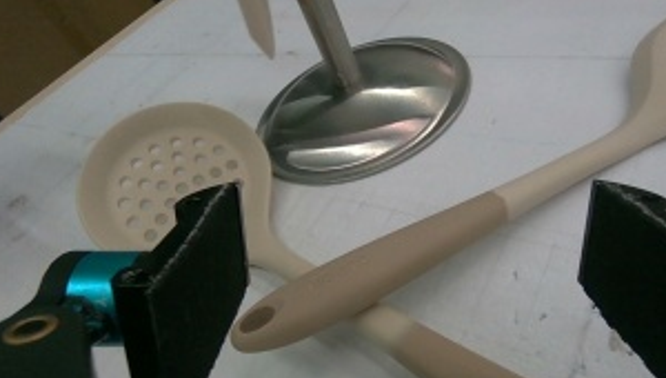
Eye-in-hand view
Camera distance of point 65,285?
Close to 0.078 meters.
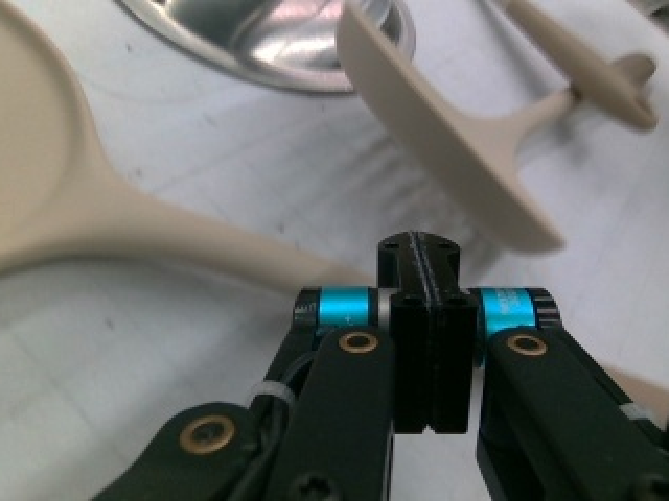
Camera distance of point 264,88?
Close to 0.177 meters.
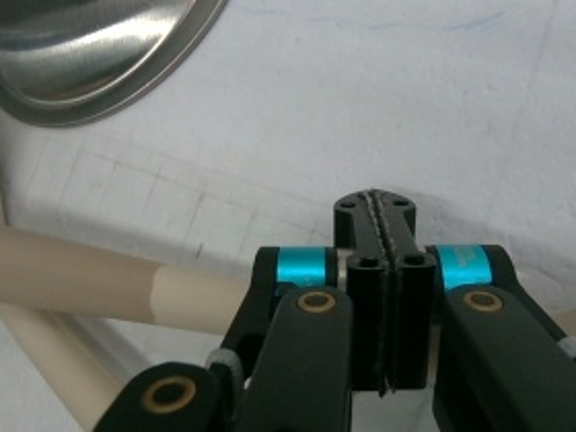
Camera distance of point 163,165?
Close to 0.146 meters.
